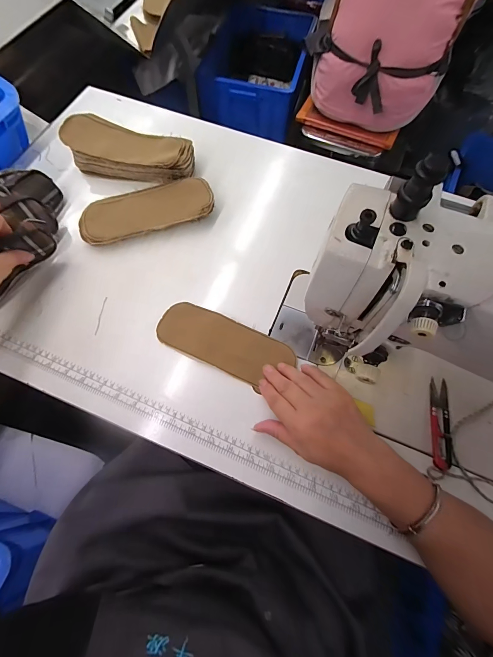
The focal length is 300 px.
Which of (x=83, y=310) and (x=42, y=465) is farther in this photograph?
(x=42, y=465)

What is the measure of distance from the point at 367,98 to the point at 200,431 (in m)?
0.980

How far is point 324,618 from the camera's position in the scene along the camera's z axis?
417mm

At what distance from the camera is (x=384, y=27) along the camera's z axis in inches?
29.02

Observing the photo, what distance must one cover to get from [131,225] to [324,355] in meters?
0.337

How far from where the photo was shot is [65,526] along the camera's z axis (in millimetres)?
407

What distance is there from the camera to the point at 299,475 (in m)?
0.348

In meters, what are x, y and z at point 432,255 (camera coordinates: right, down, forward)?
(0.120, -0.047, 0.196)

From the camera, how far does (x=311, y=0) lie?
1305 millimetres

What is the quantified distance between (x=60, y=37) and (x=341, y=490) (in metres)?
1.885

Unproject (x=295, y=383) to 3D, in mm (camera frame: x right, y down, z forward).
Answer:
(57, 63, 349)

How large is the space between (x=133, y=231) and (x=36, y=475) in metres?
0.577

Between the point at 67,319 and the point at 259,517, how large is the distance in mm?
391

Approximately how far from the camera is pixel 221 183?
0.513m

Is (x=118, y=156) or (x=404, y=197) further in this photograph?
(x=118, y=156)

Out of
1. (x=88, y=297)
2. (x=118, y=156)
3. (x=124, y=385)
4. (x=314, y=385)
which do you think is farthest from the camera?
(x=118, y=156)

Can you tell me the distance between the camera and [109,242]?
1.469 ft

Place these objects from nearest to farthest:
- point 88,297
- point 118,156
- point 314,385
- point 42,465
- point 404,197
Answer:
point 404,197
point 314,385
point 88,297
point 118,156
point 42,465

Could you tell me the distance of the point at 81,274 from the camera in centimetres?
44.5

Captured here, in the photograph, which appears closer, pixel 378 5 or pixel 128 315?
pixel 128 315

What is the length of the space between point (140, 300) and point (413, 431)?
0.391 m

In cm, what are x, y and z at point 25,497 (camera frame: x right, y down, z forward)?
(-46.2, 35.2, 63.4)

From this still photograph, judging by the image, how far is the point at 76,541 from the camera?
37.9 cm
